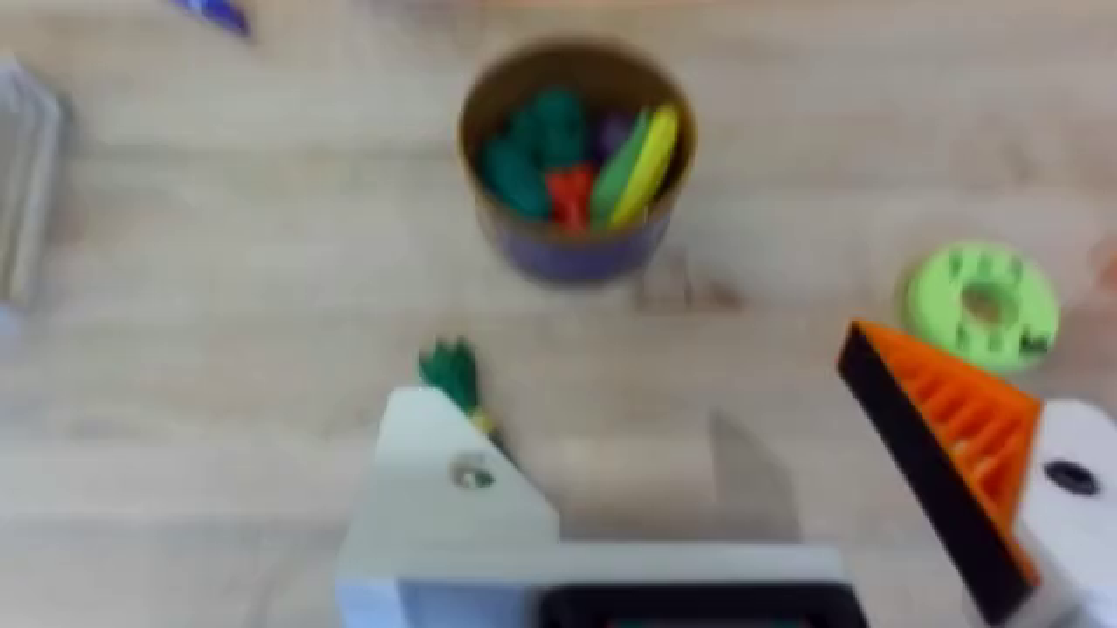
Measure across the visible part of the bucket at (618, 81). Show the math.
Real size: about 15.0 cm
Edge pixels: (577, 39), (577, 281)
Size in pixels = 281 - 39 = 242 px
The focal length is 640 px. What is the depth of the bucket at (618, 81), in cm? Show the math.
Depth = focal length * real size / size in pixels = 640 * 15.0 / 242 = 39.7 cm
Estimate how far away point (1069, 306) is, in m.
0.434
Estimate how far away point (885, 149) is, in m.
0.481
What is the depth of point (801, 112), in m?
0.495
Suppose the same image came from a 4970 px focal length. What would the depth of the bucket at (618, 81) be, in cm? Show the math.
Depth = focal length * real size / size in pixels = 4970 * 15.0 / 242 = 308.1 cm
